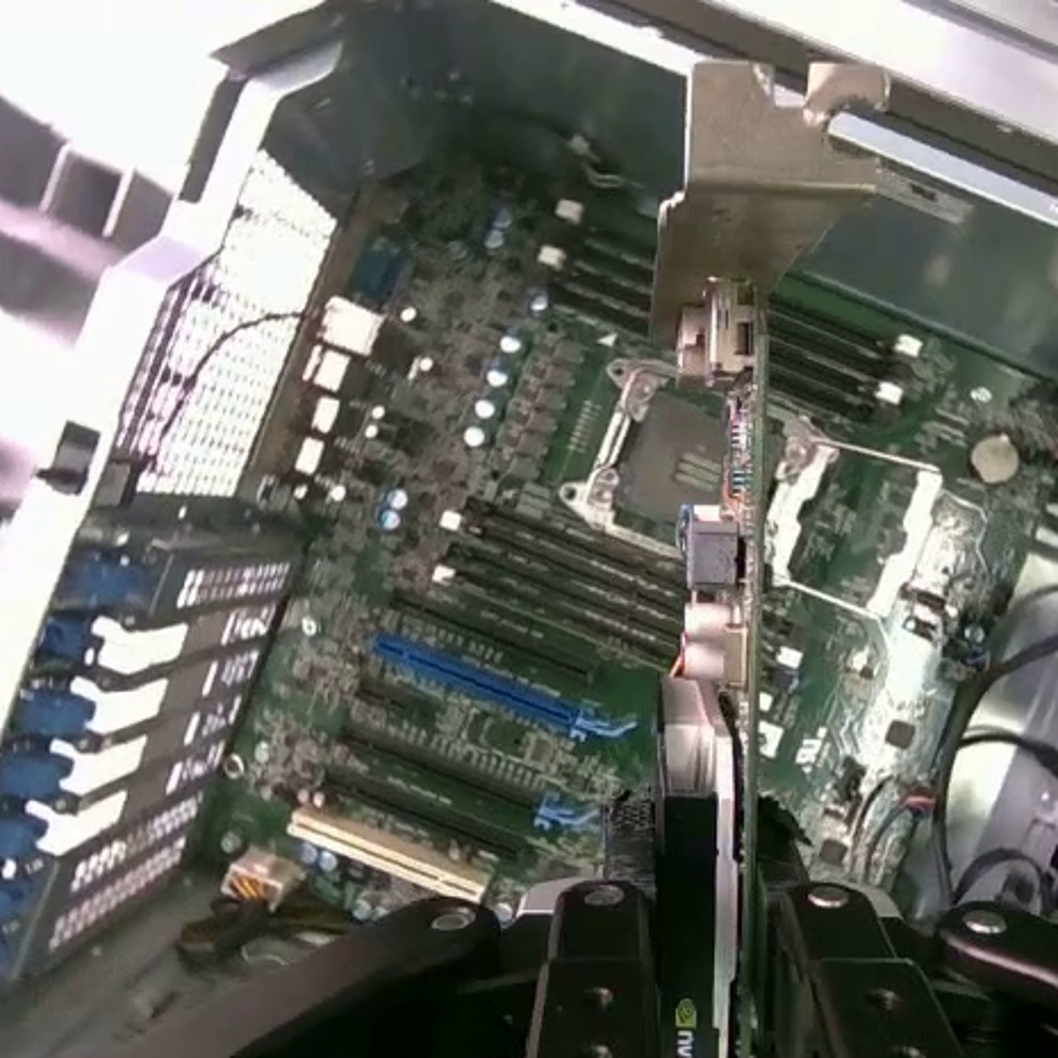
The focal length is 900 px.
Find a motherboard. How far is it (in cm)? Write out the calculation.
Position in the image: (472, 654)
Edge pixels: (289, 477), (936, 736)
Size in pixels = √((936 - 289)² + (736 - 477)²) = 697 px
Actual size ≈ 29.2 cm
Depth = focal length × actual size / size in pixels = 900 × 29.2 / 697 = 37.7 cm
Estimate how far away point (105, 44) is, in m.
0.392
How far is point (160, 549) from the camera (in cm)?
27.1
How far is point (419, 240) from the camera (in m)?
0.375
